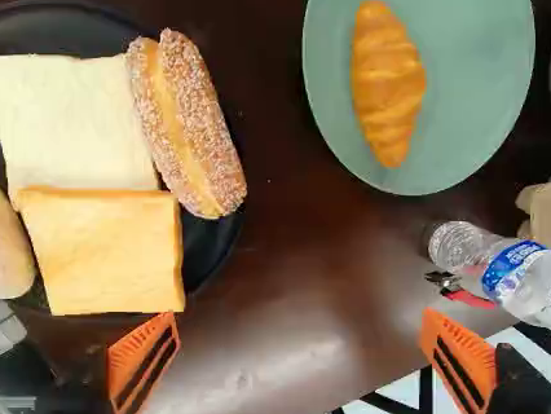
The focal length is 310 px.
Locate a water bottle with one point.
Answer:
(507, 273)

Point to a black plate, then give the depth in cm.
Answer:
[219,246], 30.3 cm

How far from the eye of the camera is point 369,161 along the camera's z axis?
323 millimetres

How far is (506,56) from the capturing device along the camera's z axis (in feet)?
1.088

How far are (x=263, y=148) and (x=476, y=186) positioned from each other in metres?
0.260

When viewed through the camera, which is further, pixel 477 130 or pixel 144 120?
pixel 477 130

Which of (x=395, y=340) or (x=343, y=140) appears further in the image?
(x=395, y=340)

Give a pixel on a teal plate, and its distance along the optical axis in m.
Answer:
(481, 128), 0.339 m

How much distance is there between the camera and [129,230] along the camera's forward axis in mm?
263

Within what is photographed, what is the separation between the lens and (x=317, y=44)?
0.296 m

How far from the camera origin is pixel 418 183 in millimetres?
333

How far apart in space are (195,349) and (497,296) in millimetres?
308

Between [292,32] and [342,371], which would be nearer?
[292,32]

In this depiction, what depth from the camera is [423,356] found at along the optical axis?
0.389m

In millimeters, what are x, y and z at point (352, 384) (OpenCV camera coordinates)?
(101, 234, 374)

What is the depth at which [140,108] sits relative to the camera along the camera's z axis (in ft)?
0.769

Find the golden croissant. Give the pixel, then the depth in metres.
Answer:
(389,82), 0.280 metres

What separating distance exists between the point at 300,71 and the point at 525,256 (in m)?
0.262

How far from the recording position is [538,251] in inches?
9.81

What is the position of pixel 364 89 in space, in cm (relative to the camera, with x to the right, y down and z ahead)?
(7.9, -10.2, 29.0)

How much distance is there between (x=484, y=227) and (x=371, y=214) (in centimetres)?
16.2
